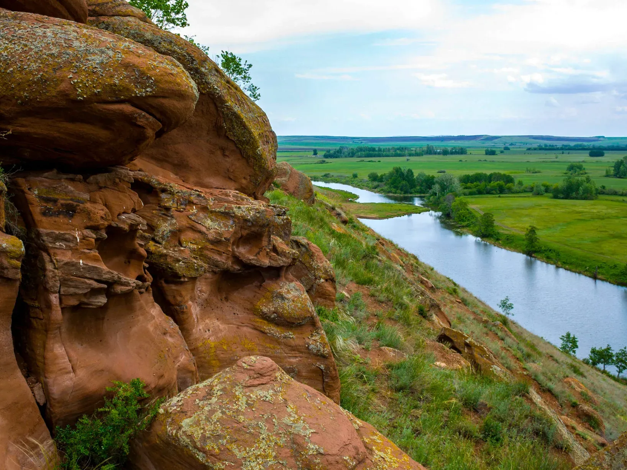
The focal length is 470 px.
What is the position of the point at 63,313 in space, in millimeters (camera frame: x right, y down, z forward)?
(-2730, 854, 4972)

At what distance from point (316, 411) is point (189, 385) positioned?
217cm

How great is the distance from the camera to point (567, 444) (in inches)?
391

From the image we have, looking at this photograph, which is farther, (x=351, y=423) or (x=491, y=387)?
(x=491, y=387)

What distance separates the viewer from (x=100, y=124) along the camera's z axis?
17.7ft

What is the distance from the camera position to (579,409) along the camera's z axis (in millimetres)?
15363

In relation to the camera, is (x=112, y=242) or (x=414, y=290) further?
(x=414, y=290)

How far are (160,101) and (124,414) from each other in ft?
12.1

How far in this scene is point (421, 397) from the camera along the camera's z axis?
32.2 ft

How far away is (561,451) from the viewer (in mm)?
9775

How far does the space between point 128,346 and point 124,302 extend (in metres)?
0.54

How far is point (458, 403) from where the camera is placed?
9.92 meters

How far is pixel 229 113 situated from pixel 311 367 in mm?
4755

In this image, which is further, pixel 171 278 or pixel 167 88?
pixel 171 278

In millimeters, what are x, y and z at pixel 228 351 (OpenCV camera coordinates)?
(-1313, 1803, 7131)

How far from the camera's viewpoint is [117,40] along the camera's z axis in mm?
5593

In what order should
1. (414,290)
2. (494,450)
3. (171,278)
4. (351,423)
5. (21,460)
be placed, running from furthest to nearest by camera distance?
(414,290), (494,450), (171,278), (351,423), (21,460)

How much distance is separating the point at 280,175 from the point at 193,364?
20.0m

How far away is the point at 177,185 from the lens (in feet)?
23.8

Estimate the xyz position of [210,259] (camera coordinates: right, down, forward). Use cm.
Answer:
(-160, 38, 718)

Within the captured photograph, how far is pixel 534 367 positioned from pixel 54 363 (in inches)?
723

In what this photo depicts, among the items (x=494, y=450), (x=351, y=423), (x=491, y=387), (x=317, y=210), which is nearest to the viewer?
(x=351, y=423)

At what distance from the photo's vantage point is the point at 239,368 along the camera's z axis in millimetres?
5278
